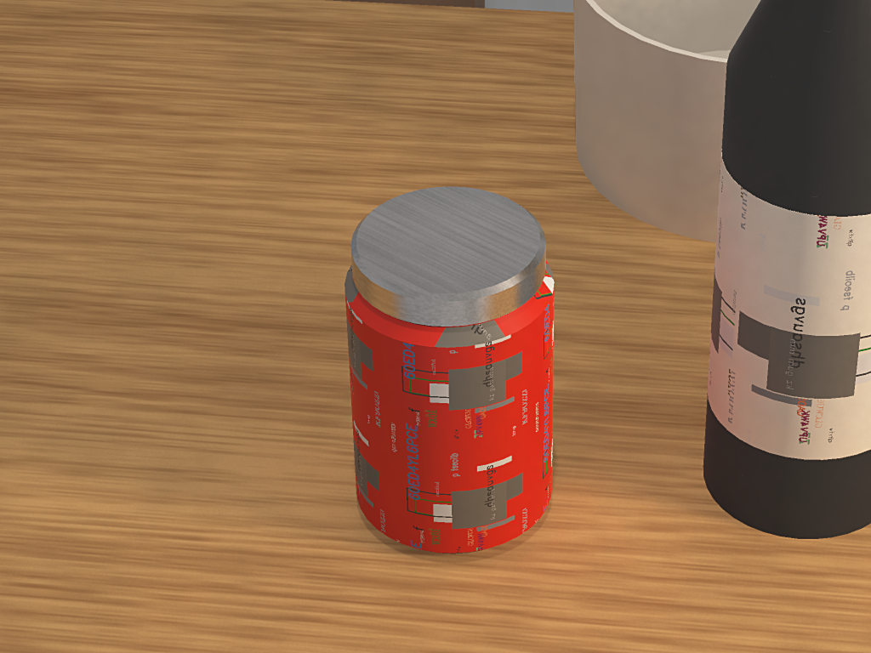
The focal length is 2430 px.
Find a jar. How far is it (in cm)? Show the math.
Location: (451, 368)
Opposite edges: (449, 186), (449, 553)
Size in the image = 553 - 186 = 367 px
Real size: about 13.8 cm
Distance from the camera = focal length * real size / size in the image = 2430 * 13.8 / 367 = 91.4 cm
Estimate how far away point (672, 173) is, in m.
1.067
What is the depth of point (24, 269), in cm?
107.6
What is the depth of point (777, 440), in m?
0.900
